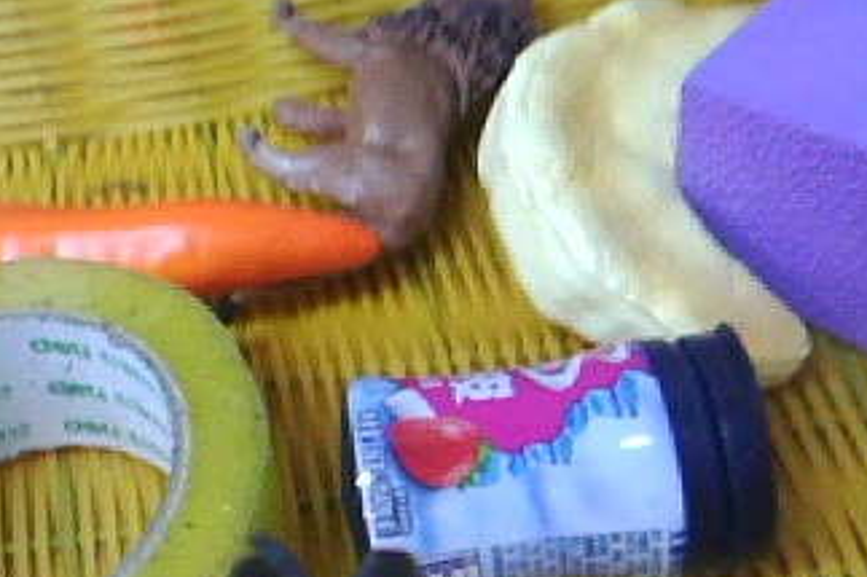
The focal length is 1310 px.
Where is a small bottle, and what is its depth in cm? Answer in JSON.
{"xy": [616, 462], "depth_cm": 24.2}
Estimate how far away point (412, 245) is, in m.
0.343
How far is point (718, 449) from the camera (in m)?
0.240
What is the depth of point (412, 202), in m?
0.333
